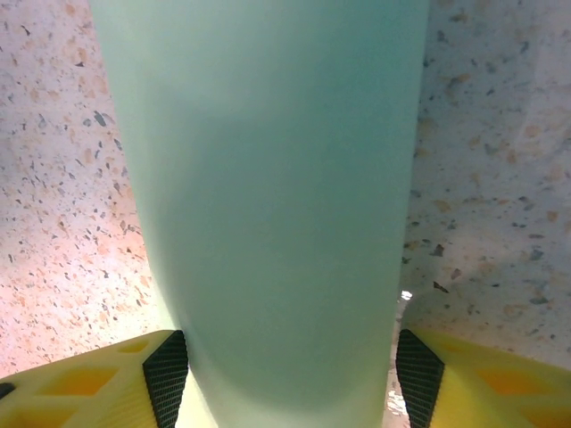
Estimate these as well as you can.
The camera is separated from the spot at (x=364, y=366) by 10 cm.
From the camera, the spot at (x=202, y=344) is more distant than the spot at (x=177, y=30) by 3 cm.
Between the spot at (x=127, y=374) and the spot at (x=321, y=346), the one that lies farther from the camera is the spot at (x=321, y=346).
The z-distance from the camera to the spot at (x=77, y=259) is 14 cm.
The distance from the spot at (x=202, y=344) to the spot at (x=177, y=30) is 9 cm.
In camera coordinates, the spot at (x=333, y=336) has a depth of 9 cm.
The straight-line distance between the spot at (x=77, y=259) and the spot at (x=333, y=336) is 11 cm.
